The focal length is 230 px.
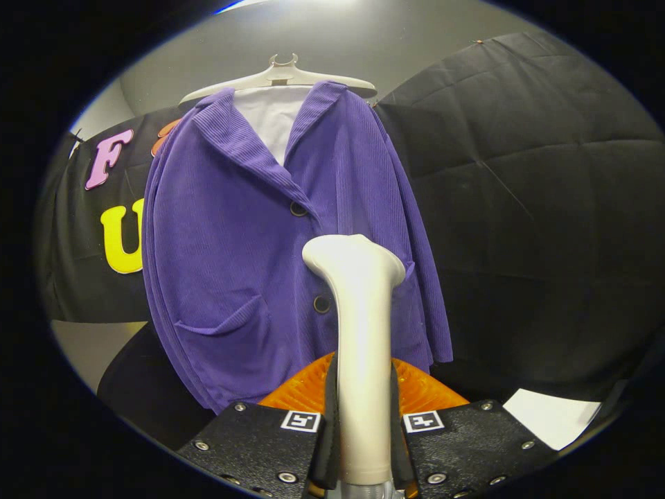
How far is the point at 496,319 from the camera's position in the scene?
51.2 centimetres

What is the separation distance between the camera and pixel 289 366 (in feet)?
0.781

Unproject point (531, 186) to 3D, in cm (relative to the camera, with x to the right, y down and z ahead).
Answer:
(49.0, -19.6, 38.6)

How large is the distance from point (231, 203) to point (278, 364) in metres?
0.226

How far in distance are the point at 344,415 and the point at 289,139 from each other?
32.0 centimetres

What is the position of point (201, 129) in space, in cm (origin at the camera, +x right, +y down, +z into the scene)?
(-17.7, -17.8, 21.8)

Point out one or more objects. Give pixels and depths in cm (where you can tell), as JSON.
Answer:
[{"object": "pale hanger", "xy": [278, 77]}, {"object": "cream garment steamer", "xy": [362, 346], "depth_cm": 11.6}]

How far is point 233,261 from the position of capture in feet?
0.798

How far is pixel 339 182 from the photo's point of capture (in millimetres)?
272

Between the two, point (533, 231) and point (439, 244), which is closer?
point (533, 231)

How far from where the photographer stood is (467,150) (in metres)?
0.561

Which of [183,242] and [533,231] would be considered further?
[533,231]

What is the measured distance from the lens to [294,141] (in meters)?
0.259

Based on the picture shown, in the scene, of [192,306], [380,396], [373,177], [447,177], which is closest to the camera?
[380,396]

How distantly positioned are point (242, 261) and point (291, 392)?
0.190 meters

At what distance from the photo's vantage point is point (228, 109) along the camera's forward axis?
239 mm

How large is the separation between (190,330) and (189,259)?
0.310 feet

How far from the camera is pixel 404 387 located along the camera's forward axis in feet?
0.290
